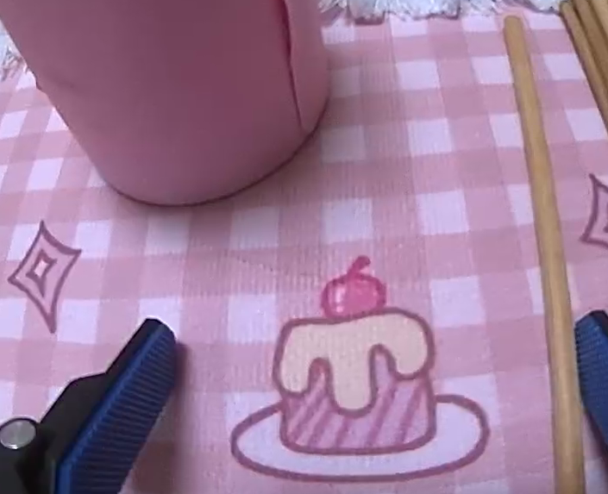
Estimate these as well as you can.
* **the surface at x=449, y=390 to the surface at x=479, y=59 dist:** 103mm
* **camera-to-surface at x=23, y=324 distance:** 135mm
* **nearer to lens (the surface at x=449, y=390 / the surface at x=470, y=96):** The surface at x=449, y=390
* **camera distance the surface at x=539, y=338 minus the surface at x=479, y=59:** -40mm
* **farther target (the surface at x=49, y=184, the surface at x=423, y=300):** The surface at x=49, y=184
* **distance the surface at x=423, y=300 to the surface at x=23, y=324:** 109mm
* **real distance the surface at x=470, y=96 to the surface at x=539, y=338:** 75mm
